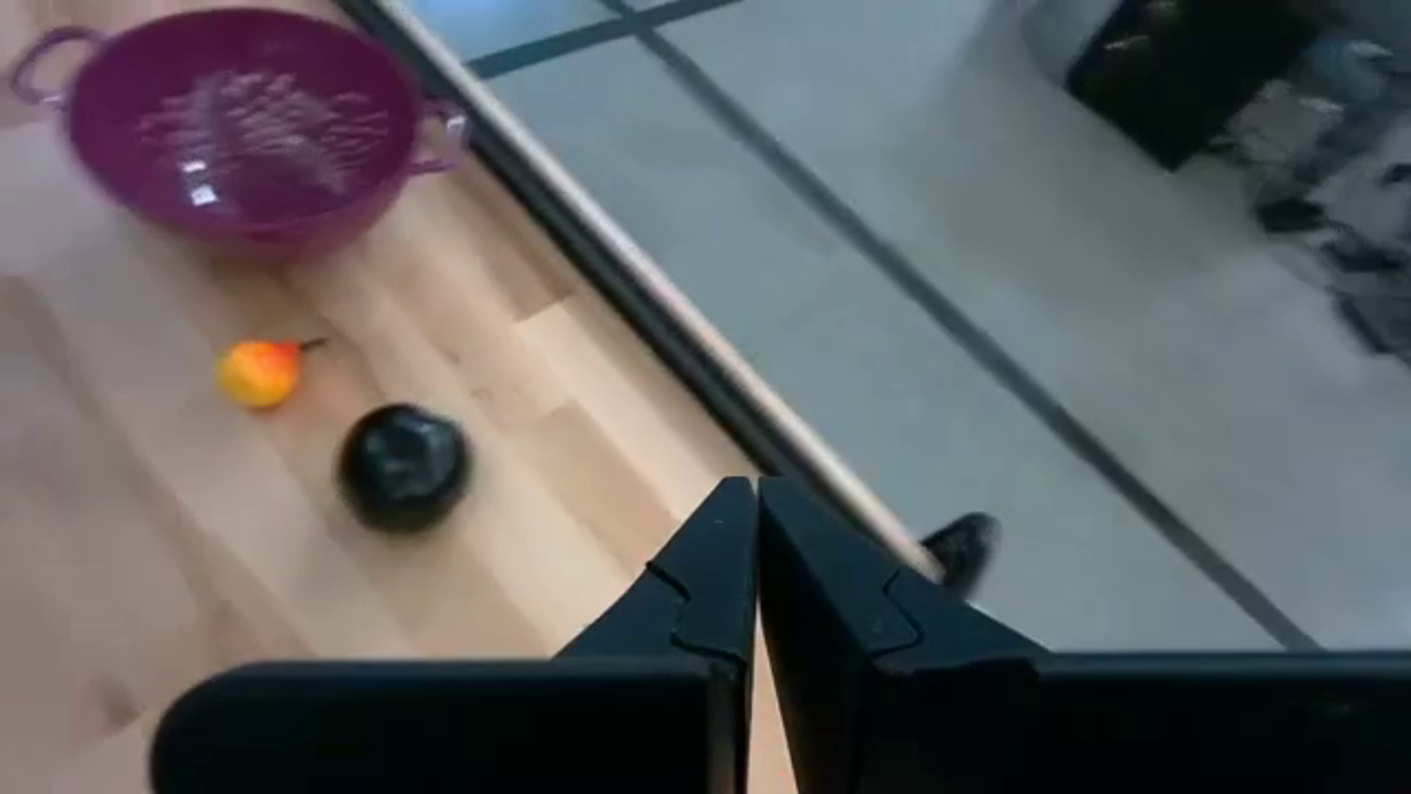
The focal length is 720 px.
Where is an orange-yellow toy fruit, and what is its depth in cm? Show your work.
Position in the image: (256, 371)
Endpoints: (259, 342), (259, 406)
Size in pixels = 406 - 342 = 64 px
Actual size ≈ 2.9 cm
Distance = focal length · actual size / size in pixels = 720 · 2.9 / 64 = 32.6 cm
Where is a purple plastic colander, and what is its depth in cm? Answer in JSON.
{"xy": [243, 111], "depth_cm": 37.8}
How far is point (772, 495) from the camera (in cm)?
9.7
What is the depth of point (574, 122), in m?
1.73
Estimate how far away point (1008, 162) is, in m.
2.08
